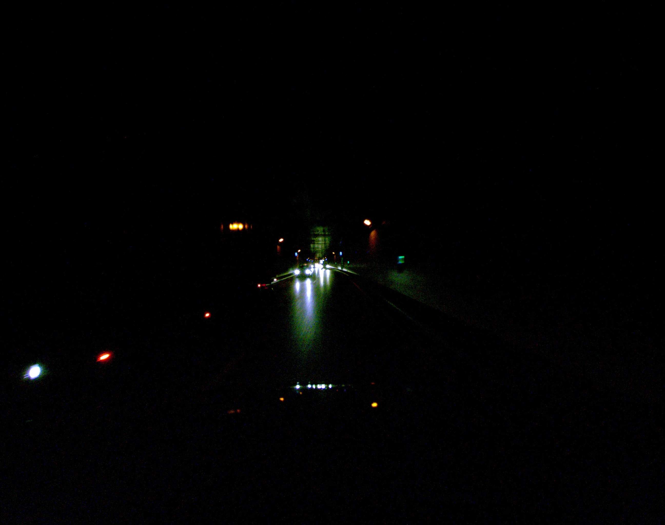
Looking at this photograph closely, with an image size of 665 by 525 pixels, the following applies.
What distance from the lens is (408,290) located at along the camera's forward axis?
867cm

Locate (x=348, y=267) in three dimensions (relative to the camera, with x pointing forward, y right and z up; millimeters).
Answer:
(35350, 2272, -379)

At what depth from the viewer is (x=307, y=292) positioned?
13618mm

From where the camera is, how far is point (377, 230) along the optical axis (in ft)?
48.1

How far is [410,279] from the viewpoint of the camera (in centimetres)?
847

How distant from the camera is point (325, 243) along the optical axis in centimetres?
3558

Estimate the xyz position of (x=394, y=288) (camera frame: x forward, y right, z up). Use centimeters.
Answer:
(1072, 278, -105)

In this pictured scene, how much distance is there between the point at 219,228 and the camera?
4477 mm

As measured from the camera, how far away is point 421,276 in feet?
24.0

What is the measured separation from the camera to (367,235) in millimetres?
18910

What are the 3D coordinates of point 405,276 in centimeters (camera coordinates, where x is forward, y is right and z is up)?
(905, 279, -43)

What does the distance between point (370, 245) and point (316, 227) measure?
4.76m

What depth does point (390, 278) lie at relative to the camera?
38.0 feet

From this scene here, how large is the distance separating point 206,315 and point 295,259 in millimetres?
39079
